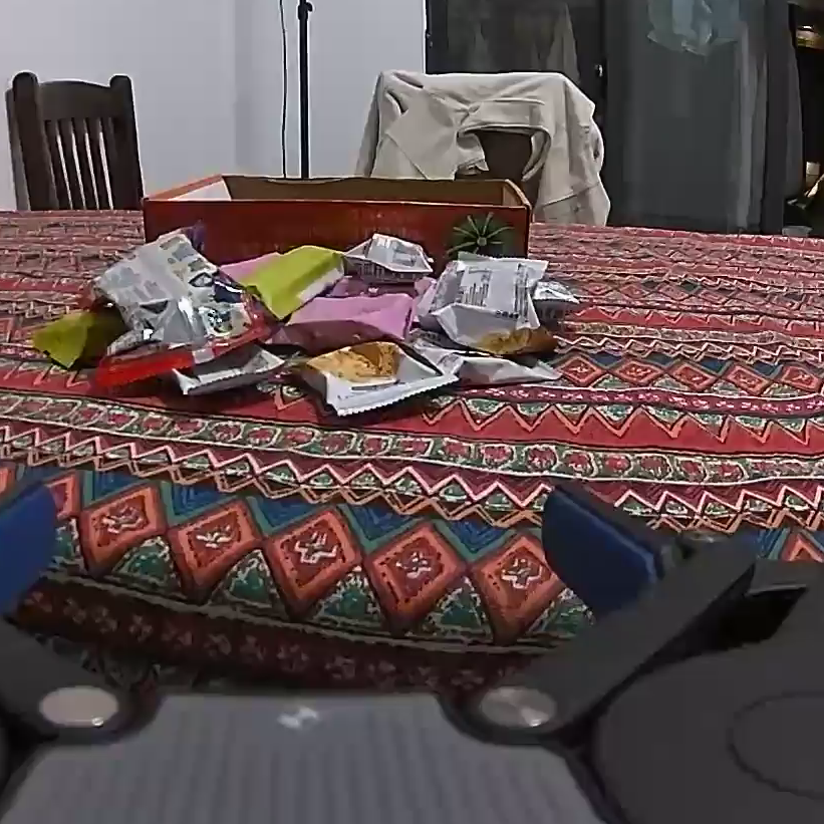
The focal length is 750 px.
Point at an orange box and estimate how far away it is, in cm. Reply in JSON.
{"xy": [247, 215], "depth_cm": 59.9}
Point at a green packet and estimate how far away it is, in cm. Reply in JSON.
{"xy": [85, 332], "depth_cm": 42.8}
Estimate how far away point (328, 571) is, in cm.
23.0
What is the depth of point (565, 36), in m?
2.107
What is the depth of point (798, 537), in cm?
21.7
